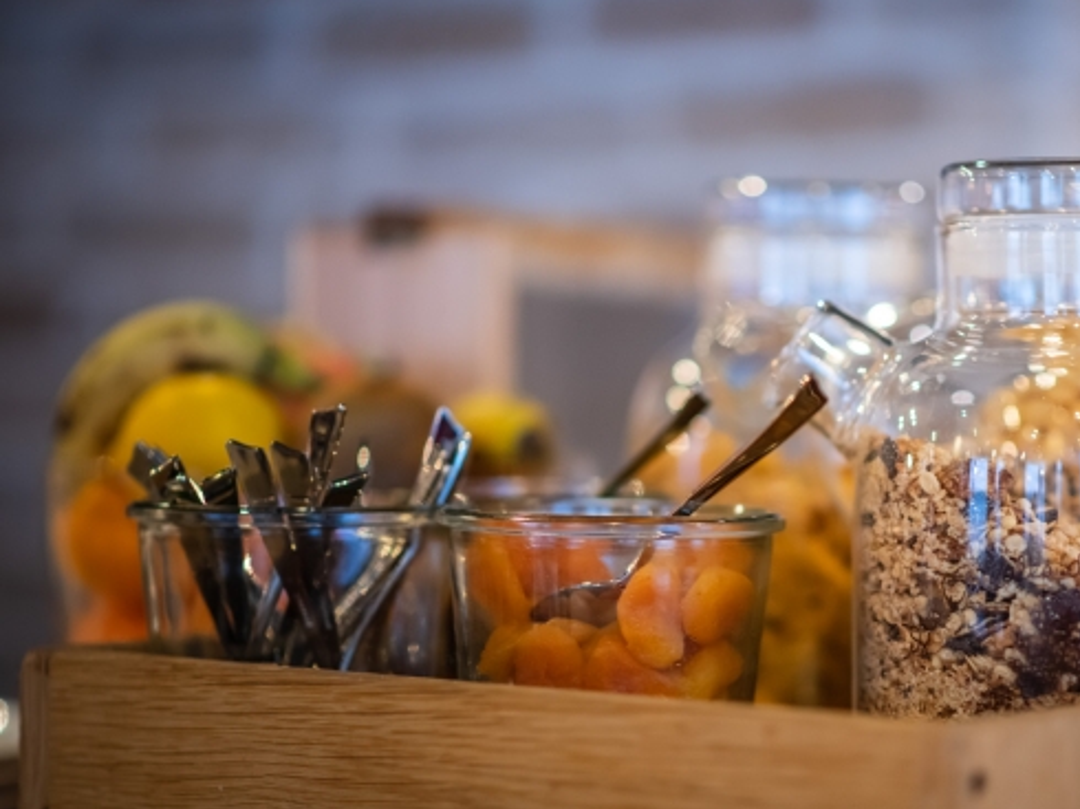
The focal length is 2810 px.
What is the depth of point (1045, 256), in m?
0.921
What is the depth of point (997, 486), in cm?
87.6
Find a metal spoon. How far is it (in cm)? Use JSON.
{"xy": [724, 477], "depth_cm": 91.8}
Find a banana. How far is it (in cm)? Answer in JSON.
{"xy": [150, 364], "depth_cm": 132.7}
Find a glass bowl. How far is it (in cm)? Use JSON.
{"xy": [631, 622], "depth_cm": 87.2}
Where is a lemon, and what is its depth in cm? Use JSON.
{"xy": [197, 419], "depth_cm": 122.6}
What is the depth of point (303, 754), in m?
0.879
